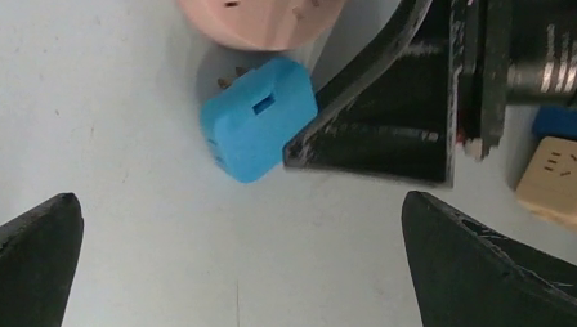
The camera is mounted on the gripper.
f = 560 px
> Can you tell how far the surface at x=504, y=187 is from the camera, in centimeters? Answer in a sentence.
The depth of the surface at x=504, y=187 is 45.7 cm.
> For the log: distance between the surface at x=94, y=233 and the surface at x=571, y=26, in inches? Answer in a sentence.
The actual distance between the surface at x=94, y=233 and the surface at x=571, y=26 is close to 9.6 in.
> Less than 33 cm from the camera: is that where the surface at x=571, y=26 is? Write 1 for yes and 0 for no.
1
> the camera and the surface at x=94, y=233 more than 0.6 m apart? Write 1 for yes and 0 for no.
0
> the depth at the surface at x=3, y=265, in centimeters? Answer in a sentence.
In camera coordinates, the surface at x=3, y=265 has a depth of 9.9 cm.
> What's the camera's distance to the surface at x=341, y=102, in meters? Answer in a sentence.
In this image, the depth of the surface at x=341, y=102 is roughly 0.259 m.
